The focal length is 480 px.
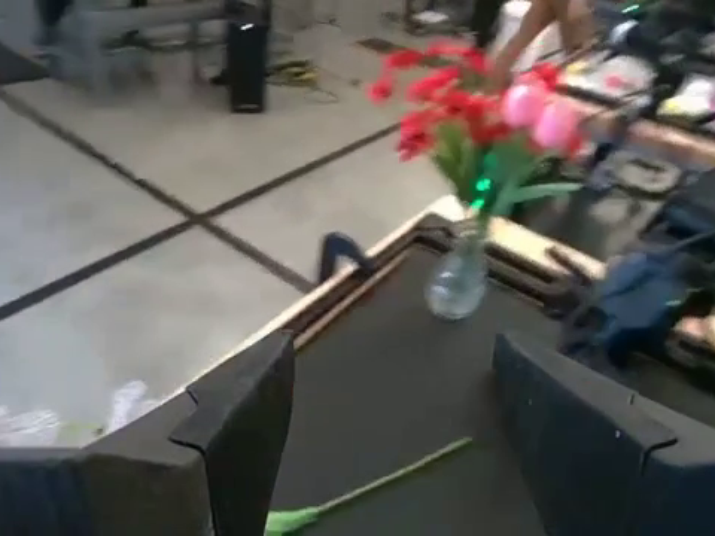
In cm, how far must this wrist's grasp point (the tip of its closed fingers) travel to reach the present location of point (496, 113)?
42.3

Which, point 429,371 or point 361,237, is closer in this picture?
point 429,371

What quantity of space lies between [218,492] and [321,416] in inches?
19.19

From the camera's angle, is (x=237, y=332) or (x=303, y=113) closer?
(x=237, y=332)

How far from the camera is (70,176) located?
247.2 centimetres

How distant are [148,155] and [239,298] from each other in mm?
1327

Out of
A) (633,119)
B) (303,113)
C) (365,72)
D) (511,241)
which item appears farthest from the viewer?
(365,72)

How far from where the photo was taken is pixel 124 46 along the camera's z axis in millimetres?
3285

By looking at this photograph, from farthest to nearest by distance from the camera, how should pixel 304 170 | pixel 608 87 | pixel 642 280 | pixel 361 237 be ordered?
pixel 304 170
pixel 361 237
pixel 608 87
pixel 642 280

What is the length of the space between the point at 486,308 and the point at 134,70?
3715 millimetres

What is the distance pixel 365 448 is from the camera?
504 mm

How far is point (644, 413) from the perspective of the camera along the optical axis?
68 mm

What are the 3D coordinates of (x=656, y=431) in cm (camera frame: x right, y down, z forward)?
(4.0, 2.2, 6.4)

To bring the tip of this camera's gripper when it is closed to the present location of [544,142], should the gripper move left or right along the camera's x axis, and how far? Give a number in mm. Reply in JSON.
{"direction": "right", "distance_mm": 167}

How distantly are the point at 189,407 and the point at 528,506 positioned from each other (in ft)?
1.637

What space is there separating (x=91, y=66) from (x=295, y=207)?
185.2cm

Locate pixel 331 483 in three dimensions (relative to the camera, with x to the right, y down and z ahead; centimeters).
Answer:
(-2.6, 21.1, 47.0)

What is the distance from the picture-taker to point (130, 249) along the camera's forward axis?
82.50 inches

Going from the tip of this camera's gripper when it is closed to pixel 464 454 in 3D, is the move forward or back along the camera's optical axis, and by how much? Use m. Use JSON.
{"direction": "forward", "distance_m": 0.401}

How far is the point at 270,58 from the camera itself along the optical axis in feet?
13.794

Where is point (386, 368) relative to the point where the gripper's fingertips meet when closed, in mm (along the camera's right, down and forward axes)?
(26, 104, 484)

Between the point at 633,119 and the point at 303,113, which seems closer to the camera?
the point at 633,119

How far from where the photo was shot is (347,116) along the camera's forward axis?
11.586ft

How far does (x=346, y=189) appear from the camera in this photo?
2710mm

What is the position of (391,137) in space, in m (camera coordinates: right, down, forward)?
(0.230, -0.899, 3.342)

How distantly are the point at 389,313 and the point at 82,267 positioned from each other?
1.742 m

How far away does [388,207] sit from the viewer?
8.578 feet
